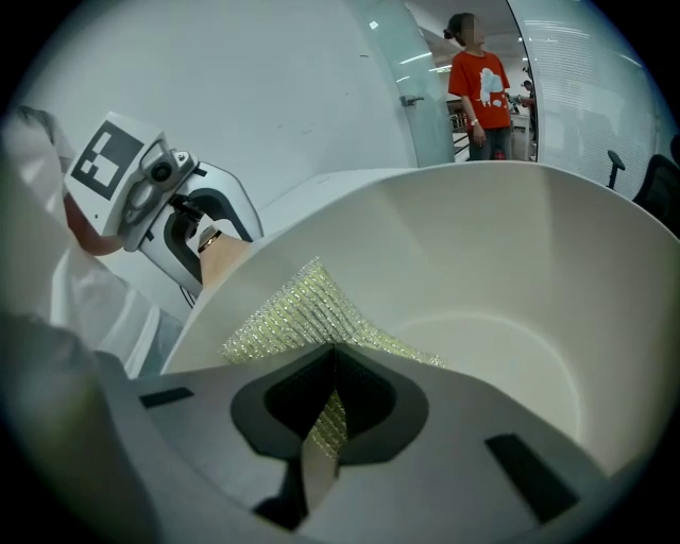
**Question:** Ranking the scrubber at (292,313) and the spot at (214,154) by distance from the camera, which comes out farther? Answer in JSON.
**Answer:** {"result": "spot at (214,154)"}

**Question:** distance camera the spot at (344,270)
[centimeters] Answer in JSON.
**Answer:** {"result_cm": 12.4}

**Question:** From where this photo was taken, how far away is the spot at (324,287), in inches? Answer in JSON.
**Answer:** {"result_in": 4.8}

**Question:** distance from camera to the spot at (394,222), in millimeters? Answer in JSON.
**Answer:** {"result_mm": 113}

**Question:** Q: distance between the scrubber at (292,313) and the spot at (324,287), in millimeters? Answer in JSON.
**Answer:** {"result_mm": 32}

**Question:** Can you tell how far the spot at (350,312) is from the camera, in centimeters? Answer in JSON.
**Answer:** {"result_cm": 12.0}

